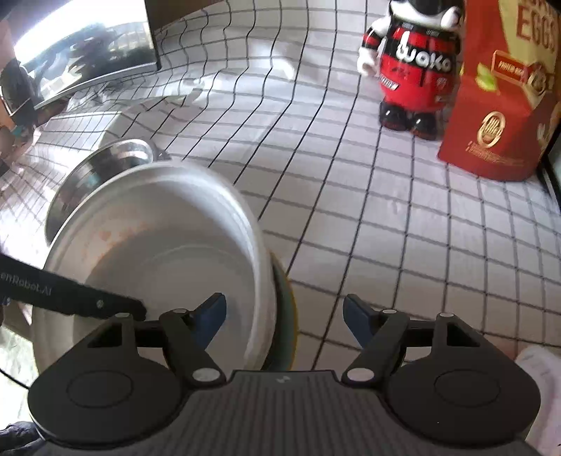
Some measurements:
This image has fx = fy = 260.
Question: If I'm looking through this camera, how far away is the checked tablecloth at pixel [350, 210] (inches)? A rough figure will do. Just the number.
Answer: 10

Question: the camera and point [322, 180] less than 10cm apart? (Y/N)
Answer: N.

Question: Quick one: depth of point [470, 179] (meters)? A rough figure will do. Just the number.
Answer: 0.24

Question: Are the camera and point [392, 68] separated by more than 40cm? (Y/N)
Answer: N.

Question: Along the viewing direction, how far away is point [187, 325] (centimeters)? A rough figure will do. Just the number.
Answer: 8

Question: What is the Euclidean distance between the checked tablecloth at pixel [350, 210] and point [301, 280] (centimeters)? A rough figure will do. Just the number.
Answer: 9

